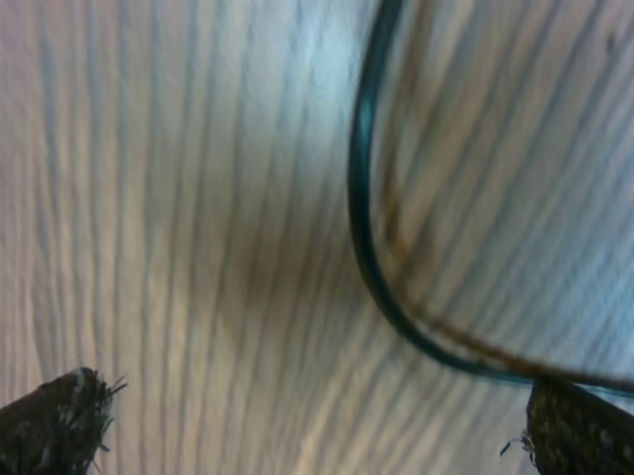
Find out if the spot at pixel (x=153, y=454) is farther than 0.39 m from the camera
Answer:
nope
How far does the camera sit from the spot at pixel (x=28, y=91)?
Answer:
approximately 0.142 m
how far between the spot at pixel (x=403, y=137) and the spot at pixel (x=501, y=422)
Answer:
approximately 0.103 m
